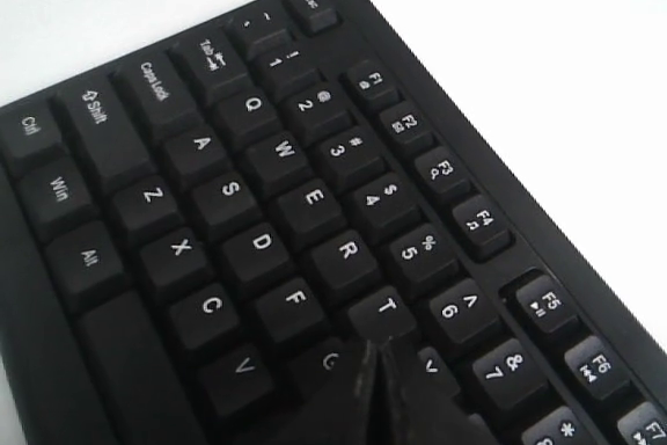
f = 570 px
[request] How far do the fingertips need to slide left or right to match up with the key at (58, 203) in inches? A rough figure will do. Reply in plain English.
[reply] Just about 3 inches left.
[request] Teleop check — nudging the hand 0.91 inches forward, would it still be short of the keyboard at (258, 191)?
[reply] yes
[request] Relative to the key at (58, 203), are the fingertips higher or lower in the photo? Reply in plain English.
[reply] In the photo, the fingertips appear lower than the key at (58, 203).
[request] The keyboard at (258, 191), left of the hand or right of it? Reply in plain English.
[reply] Should be left.
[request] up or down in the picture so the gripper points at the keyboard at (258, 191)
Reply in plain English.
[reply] Needs to go up.
